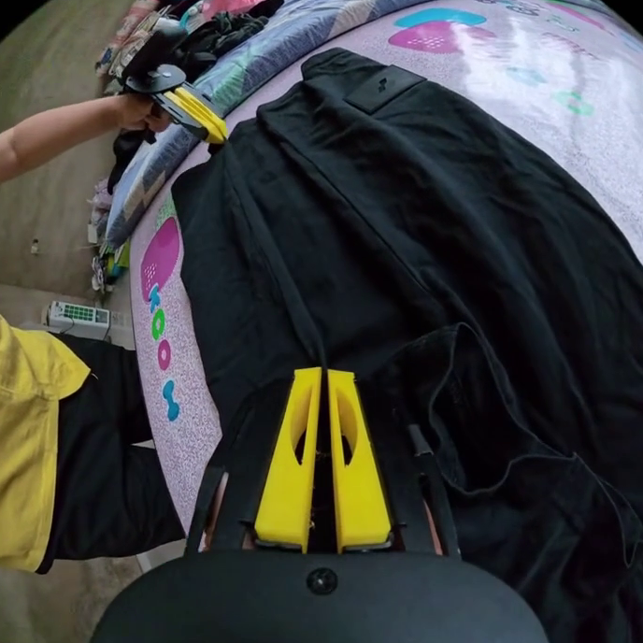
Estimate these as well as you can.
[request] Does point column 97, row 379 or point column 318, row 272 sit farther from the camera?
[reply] point column 97, row 379
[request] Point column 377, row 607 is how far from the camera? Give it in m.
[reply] about 0.029 m
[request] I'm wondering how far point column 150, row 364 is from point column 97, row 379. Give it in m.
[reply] about 0.151 m
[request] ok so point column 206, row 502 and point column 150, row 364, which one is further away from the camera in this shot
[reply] point column 150, row 364
